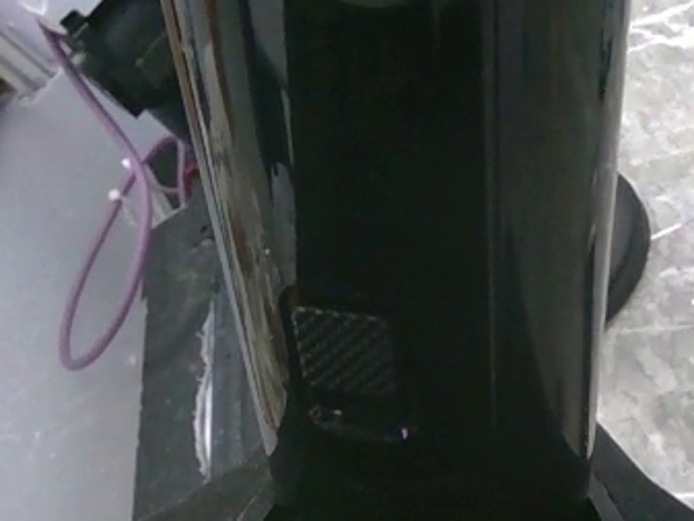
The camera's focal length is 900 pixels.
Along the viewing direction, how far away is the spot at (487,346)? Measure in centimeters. Looks like 8.0 cm.
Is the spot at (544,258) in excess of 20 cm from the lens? No.
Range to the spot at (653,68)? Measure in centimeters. Estimated at 46.8 cm.
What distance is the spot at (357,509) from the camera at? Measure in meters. Around 0.090 m.
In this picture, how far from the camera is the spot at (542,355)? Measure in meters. Somewhere near 0.083 m.
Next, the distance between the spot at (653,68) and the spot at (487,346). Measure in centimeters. About 43.2 cm apart.
